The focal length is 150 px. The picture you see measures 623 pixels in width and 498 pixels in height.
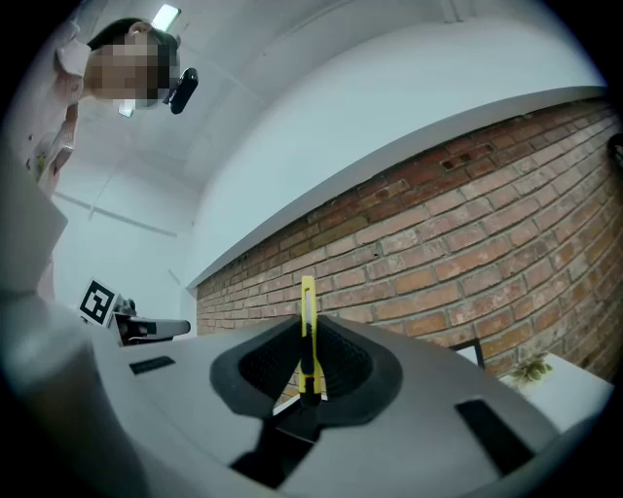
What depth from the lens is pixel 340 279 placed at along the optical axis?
1.564 feet

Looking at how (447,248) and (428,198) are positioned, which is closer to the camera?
(447,248)

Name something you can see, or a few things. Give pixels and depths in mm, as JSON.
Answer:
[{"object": "slim yellow utility knife", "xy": [307, 332], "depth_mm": 104}]

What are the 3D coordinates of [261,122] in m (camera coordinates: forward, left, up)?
(1.186, 0.536, 1.288)

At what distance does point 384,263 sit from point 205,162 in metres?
2.63

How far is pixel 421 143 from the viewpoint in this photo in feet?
1.05

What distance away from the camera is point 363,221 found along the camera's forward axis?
1.566 feet

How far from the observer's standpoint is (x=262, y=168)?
0.75 m

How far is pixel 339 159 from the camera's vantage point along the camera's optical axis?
1.384 feet

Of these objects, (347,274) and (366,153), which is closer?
(366,153)

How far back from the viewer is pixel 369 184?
494mm

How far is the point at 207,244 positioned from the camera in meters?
1.04

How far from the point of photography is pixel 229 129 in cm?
142.6

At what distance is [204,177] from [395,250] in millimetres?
2804

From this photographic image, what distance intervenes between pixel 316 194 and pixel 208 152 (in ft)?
7.27

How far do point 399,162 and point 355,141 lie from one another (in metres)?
0.18

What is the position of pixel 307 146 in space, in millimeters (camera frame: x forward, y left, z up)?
(548, 27, 427)

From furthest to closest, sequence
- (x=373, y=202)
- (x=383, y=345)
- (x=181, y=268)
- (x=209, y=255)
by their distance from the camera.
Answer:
(x=181, y=268), (x=209, y=255), (x=373, y=202), (x=383, y=345)
